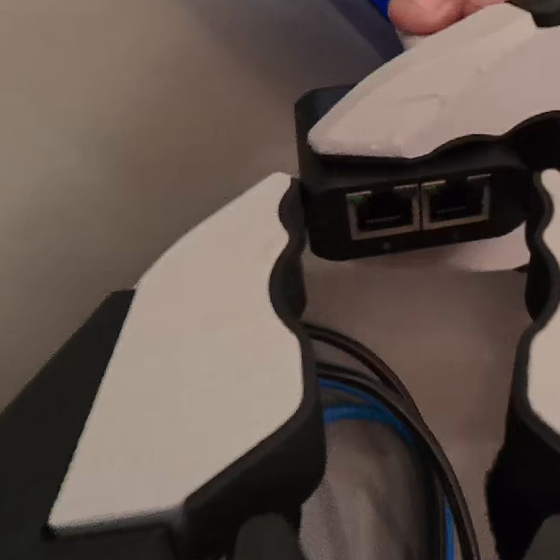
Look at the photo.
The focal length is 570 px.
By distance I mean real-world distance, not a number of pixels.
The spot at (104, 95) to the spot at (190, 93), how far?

35mm

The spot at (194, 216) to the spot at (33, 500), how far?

173mm

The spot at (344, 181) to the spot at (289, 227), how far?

20mm

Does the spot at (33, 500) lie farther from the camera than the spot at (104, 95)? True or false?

false

